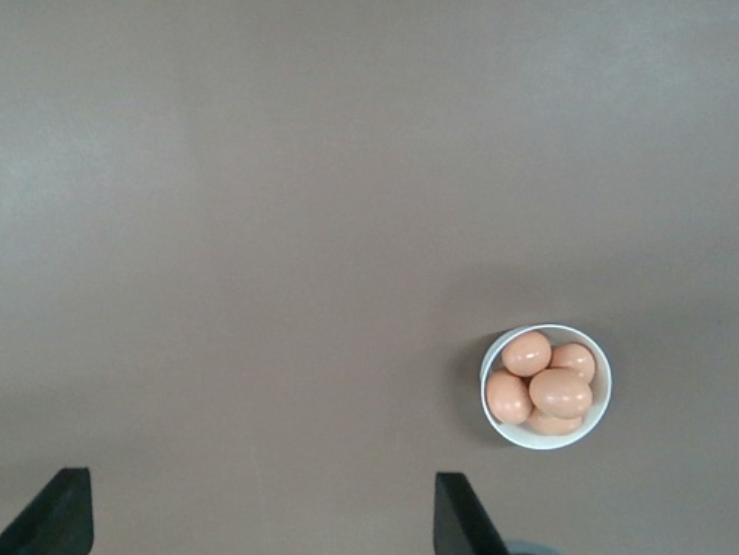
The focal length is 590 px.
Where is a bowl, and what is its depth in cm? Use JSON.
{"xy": [560, 334], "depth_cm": 53.9}
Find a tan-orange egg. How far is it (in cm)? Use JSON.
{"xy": [525, 356], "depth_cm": 51.9}
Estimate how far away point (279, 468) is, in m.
0.589
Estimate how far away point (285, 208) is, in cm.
55.1
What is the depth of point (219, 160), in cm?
54.6
